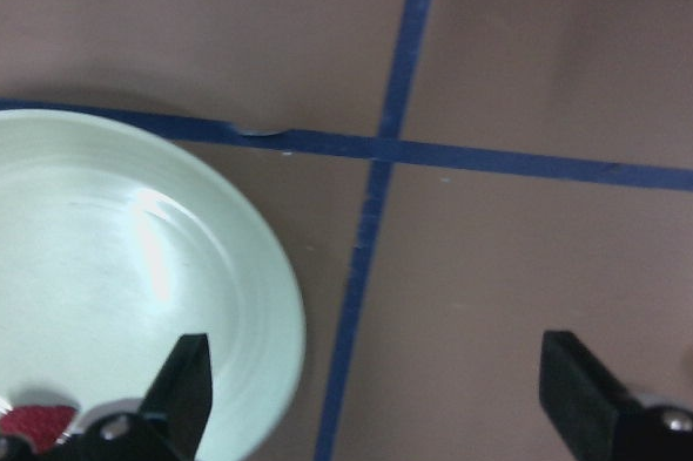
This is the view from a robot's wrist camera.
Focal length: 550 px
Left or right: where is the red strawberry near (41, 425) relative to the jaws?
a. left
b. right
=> a
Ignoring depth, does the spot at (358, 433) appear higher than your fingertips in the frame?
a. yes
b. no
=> b
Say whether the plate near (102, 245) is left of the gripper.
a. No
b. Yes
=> b
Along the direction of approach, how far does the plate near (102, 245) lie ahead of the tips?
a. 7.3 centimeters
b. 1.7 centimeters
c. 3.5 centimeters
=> a
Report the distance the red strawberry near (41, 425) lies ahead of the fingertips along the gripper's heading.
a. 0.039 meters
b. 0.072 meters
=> b
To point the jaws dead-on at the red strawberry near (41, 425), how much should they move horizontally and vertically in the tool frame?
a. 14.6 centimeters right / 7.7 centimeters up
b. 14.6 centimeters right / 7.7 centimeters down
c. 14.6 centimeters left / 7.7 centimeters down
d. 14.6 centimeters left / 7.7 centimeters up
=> c
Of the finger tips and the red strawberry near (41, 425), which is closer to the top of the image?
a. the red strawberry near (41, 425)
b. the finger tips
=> b
